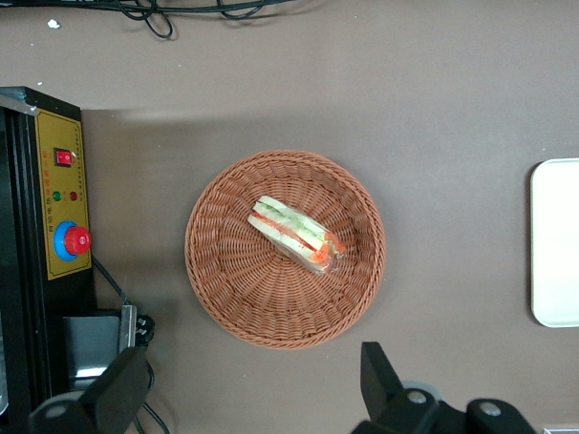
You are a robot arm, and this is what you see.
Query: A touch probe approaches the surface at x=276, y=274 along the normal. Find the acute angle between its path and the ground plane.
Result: 88°
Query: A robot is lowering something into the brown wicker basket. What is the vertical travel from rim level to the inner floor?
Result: 4.4 cm
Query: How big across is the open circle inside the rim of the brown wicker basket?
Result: 27.4 cm
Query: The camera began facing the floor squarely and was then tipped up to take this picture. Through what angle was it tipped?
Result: 5°
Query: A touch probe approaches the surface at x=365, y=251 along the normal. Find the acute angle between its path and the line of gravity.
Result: 60°
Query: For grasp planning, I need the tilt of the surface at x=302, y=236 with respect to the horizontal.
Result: 39°
